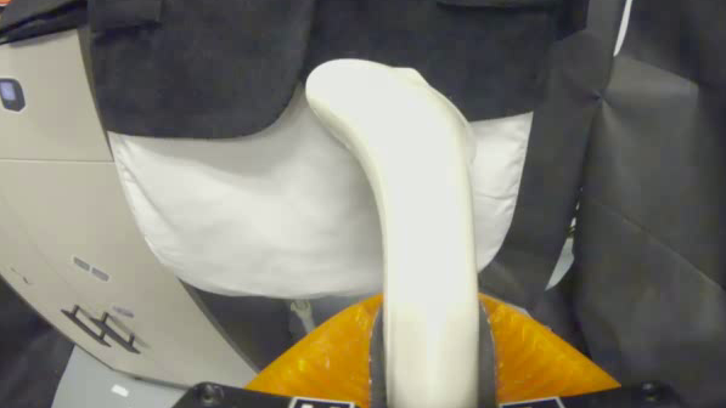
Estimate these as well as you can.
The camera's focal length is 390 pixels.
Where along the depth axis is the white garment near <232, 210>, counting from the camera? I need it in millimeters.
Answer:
~330 mm
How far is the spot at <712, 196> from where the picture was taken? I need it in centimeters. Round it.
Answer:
~51 cm
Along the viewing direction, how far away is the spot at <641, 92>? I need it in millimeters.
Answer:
~633 mm
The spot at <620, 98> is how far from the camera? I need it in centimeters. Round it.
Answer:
~70 cm
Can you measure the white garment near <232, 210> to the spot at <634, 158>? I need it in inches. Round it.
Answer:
~32 in
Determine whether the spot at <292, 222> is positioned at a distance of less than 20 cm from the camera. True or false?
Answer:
false
